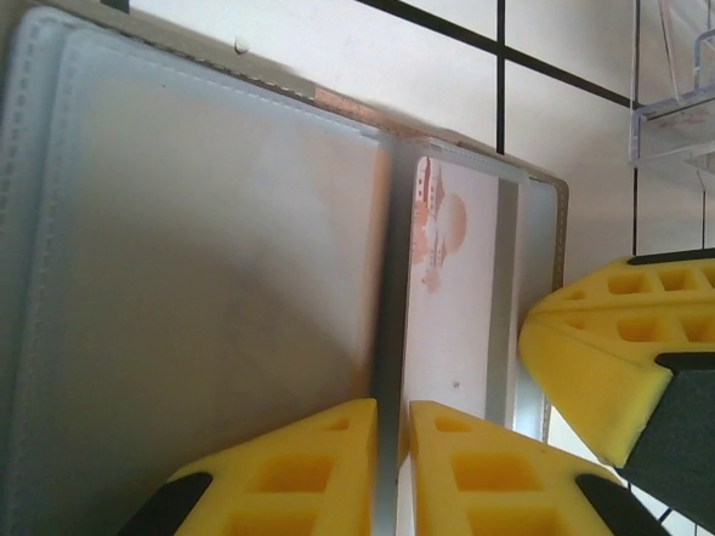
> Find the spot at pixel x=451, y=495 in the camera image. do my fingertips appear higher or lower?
The fingertips are higher in the camera image.
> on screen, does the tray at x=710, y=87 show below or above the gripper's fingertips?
In the image, the tray at x=710, y=87 is above the gripper's fingertips.
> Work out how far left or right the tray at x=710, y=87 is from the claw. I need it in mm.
That's 121 mm right.
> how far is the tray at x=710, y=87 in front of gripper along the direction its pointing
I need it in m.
It's 0.120 m.
